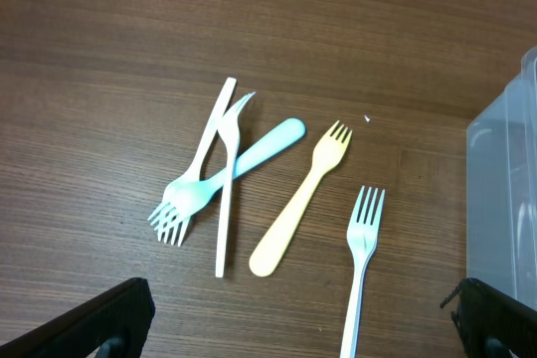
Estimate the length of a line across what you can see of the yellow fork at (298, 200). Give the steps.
Actual size ~ 15.9 cm
Edges: (254, 274), (344, 127)
Size in pixels = sqrt((344 - 254)**2 + (274 - 127)**2) = 172 px
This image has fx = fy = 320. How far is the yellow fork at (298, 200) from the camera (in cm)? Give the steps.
Distance = focal length * actual size / size in pixels = 320 * 15.9 / 172 = 29.6 cm
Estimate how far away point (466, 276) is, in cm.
27.7
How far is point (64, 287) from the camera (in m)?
0.247
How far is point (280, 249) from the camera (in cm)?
26.9
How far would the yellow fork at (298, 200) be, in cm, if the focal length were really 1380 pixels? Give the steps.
Distance = focal length * actual size / size in pixels = 1380 * 15.9 / 172 = 127.6 cm
